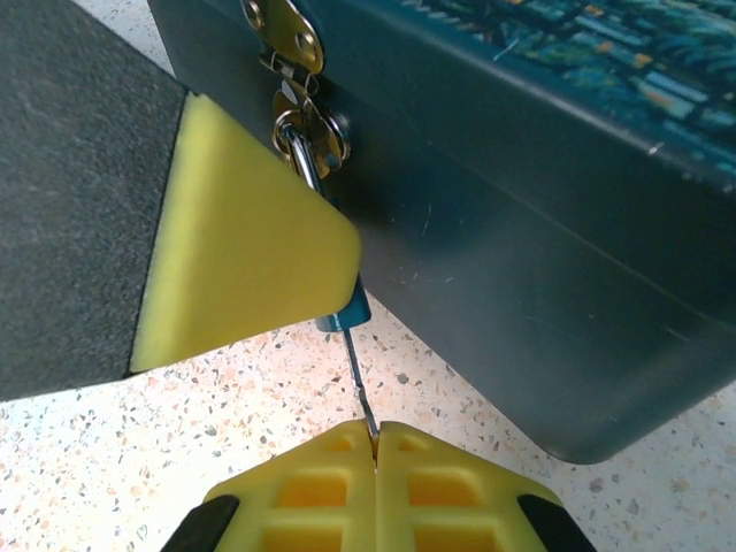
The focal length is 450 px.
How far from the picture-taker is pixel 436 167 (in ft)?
0.23

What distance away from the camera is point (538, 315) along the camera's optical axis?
75 millimetres

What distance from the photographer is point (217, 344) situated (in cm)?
6.1

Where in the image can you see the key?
(359, 380)

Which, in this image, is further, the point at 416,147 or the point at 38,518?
the point at 38,518

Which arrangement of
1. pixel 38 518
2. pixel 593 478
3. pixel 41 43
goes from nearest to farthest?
pixel 41 43 < pixel 593 478 < pixel 38 518

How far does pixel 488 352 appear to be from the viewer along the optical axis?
10.1 centimetres

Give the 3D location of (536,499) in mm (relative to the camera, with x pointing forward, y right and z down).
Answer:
(62, 23, 31)

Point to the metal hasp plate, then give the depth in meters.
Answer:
(288, 35), 0.077 meters

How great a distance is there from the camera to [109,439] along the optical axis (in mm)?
166

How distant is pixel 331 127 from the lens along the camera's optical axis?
0.278 feet

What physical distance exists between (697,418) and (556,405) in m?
0.06

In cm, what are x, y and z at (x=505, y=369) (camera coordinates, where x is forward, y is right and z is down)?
(9.9, 3.0, 2.0)

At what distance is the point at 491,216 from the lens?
0.225 feet

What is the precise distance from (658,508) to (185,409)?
151mm

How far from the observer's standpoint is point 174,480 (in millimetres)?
154

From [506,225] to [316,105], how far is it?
4.4cm

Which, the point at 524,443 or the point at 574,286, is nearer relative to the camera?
the point at 574,286

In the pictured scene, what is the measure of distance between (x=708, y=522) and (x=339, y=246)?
0.397ft
